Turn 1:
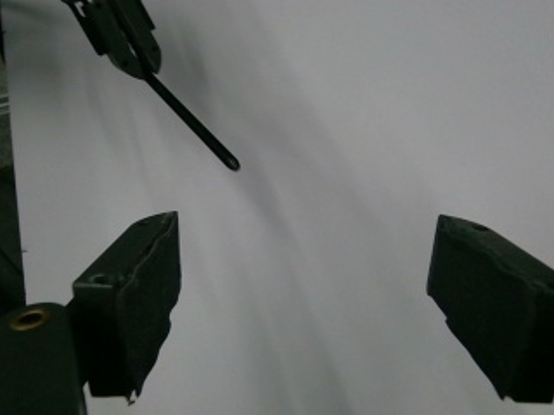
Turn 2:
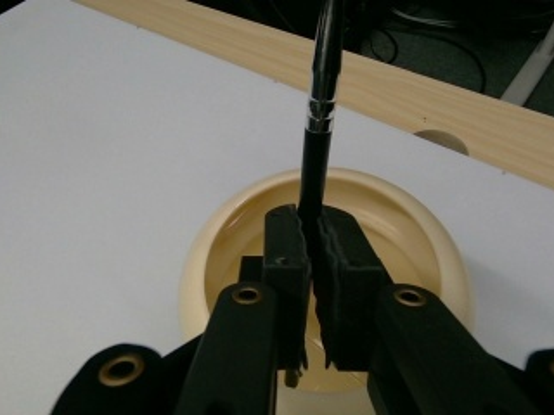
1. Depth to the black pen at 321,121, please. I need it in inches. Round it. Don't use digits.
four inches
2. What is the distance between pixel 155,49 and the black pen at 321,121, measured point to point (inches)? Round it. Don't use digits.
fourteen inches
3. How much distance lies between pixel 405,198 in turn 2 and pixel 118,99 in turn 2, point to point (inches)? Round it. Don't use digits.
twelve inches
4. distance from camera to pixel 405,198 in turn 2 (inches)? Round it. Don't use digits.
five inches
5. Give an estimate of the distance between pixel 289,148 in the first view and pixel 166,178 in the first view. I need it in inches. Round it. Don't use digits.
three inches
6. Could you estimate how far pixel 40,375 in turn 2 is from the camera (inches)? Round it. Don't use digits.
eight inches
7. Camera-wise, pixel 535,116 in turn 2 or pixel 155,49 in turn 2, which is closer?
pixel 535,116 in turn 2
